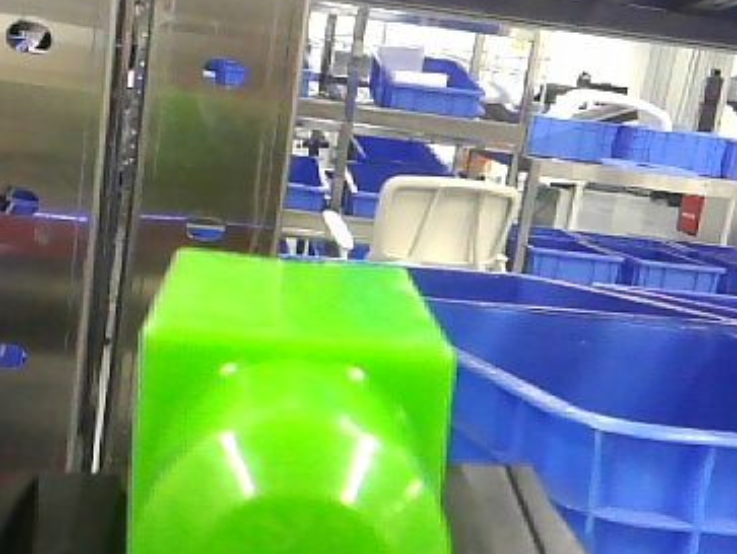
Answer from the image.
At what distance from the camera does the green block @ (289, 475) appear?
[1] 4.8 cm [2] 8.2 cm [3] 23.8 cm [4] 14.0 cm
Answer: [2] 8.2 cm
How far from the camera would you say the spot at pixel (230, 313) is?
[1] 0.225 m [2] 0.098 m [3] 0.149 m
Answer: [2] 0.098 m
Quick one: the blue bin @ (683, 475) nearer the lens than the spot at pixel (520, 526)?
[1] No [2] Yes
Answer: [1] No
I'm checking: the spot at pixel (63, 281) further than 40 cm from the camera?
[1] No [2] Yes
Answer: [1] No
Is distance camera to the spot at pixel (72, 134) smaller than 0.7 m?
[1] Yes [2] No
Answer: [1] Yes
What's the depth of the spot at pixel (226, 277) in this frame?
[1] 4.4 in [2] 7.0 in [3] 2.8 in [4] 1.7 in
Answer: [1] 4.4 in
